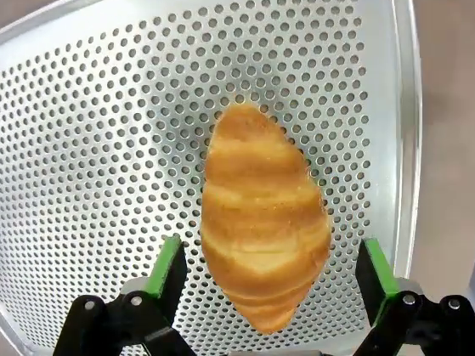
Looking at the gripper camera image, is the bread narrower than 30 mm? no
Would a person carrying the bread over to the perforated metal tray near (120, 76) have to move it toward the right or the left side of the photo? left
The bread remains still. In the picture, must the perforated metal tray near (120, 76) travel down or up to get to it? down
